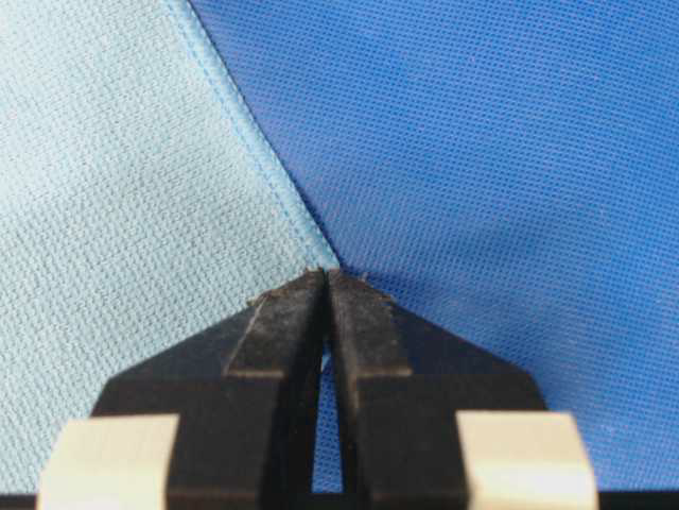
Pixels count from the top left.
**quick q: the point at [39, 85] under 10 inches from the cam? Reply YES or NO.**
YES

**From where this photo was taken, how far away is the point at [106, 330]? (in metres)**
0.163

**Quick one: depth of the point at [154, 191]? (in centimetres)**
16.6

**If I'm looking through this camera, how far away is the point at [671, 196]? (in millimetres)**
156

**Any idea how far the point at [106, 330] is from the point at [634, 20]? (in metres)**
0.143

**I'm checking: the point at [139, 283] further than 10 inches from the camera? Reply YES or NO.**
NO

